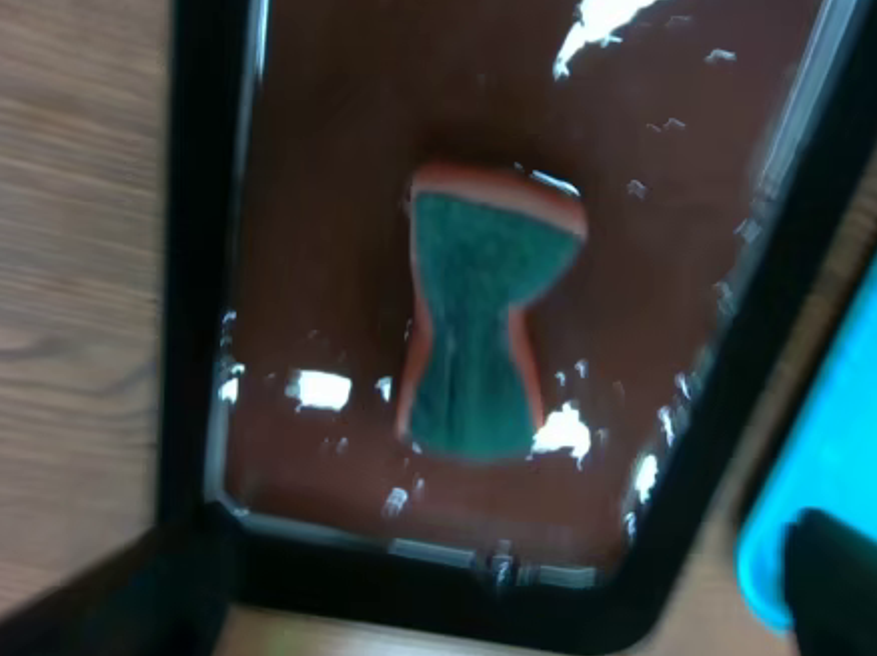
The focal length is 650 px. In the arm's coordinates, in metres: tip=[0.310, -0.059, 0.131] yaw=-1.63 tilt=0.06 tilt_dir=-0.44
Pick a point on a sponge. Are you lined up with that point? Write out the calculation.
Sponge: pixel (497, 227)
Spot straight below the gripper: (501, 275)
Offset right in the image ~ -0.001 m
Offset up in the image ~ 0.016 m
Image right, in the arm's axes = (cos(yaw), sin(yaw)) = (cos(-1.63), sin(-1.63)) = (-0.059, -0.998)
Image up, in the arm's axes = (-sin(yaw), cos(yaw)) = (0.998, -0.059)
Move = offset right * image right + offset up * image up = -0.001 * (-0.059, -0.998) + 0.016 * (0.998, -0.059) = (0.016, 0.000) m
New position = tip + move = (0.310, -0.059) + (0.016, 0.000) = (0.326, -0.059) m
Distance to move = sqrt(0.016**2 + 0.000**2) = 0.016 m
Lined up (within 0.02 m)? 0.016 < 0.02, so yes
